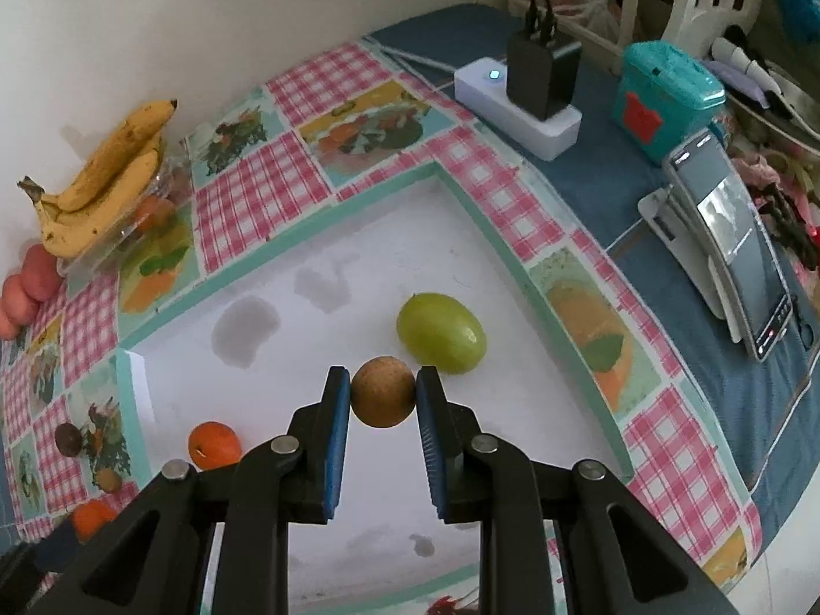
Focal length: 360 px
Quick check: width of the green fruit near (443, 336)? (in cm) I'd estimate 5.0 centimeters.
Ranking the brown fruit near (385, 383) and the green fruit near (443, 336) by distance from the camera, which comes out farther? I think the green fruit.
